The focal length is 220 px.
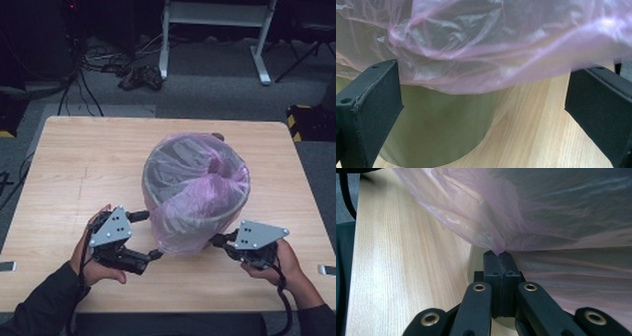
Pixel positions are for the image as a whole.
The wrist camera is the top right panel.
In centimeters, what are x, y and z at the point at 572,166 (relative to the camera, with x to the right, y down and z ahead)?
(8.8, 8.3, 23.3)

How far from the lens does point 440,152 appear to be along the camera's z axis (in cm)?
20.7

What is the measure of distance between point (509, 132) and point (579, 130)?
80 mm

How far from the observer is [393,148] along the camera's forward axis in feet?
0.64

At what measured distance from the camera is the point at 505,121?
271 millimetres

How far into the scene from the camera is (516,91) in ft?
1.01

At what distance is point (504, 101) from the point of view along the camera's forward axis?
293mm

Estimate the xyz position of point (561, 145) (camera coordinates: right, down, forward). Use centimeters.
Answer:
(8.3, 6.6, 25.0)

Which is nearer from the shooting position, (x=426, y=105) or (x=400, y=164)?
(x=426, y=105)

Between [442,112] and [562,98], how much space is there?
191mm

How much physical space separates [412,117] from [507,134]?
0.13 meters

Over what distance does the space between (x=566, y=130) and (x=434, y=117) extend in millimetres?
168

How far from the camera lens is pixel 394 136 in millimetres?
179

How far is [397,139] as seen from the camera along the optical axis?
182 mm

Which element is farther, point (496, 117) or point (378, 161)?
point (496, 117)

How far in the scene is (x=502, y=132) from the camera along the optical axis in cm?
26.0

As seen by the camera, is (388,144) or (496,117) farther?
(496,117)
